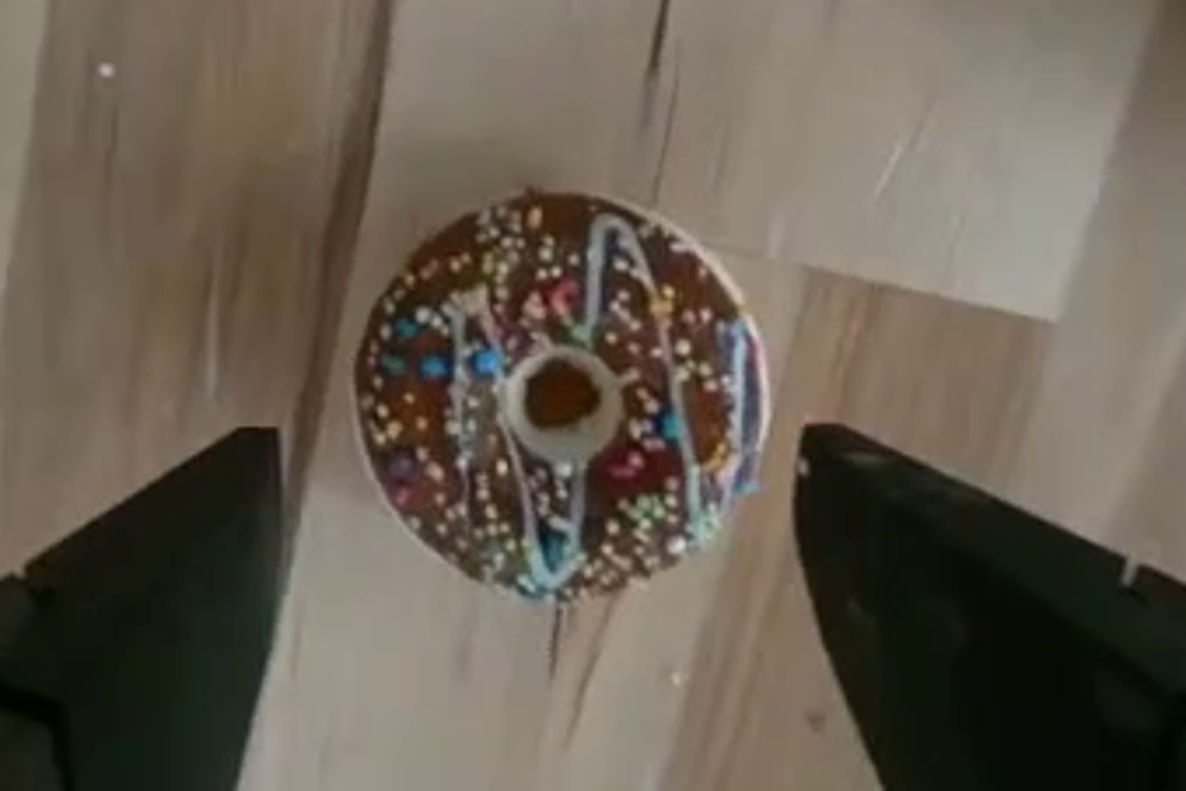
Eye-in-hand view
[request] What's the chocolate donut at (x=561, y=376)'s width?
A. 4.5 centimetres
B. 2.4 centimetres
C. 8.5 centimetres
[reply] A.
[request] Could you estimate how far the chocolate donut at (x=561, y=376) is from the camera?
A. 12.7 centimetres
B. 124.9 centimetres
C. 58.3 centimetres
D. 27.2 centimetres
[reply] A.
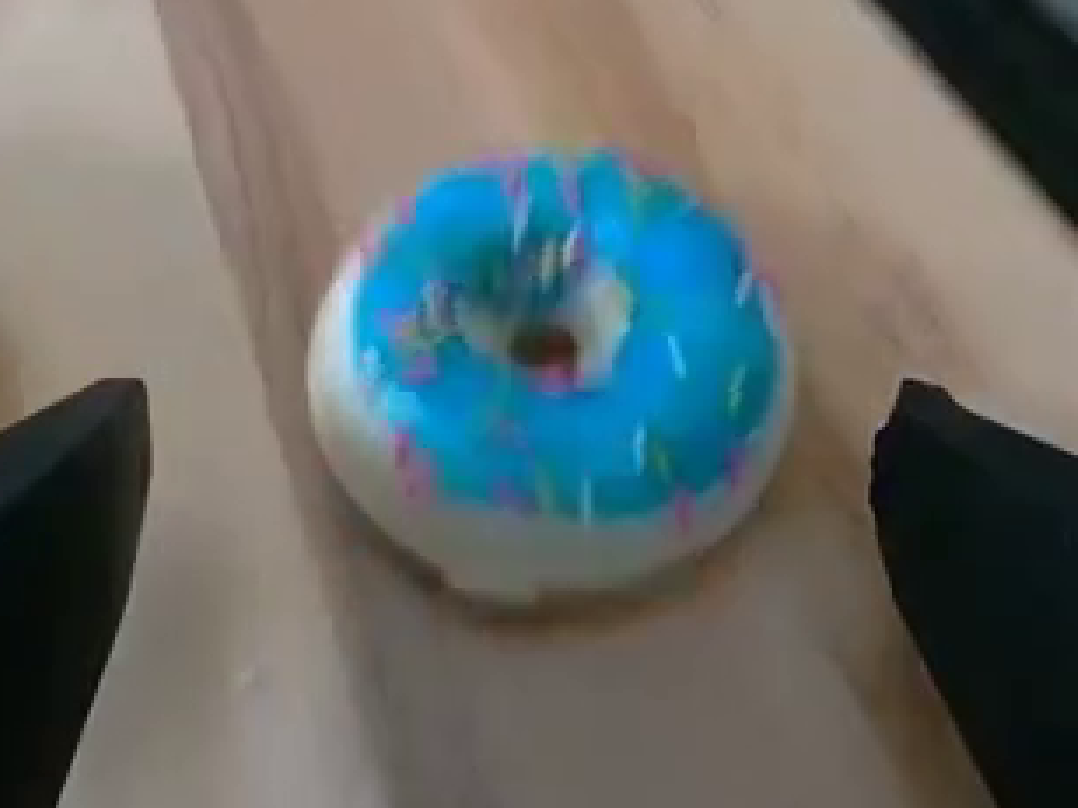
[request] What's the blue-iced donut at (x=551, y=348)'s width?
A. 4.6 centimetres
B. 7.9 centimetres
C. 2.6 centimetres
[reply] A.
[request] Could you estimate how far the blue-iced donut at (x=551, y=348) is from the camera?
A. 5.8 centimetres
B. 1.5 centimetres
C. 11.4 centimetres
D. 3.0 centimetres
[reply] C.
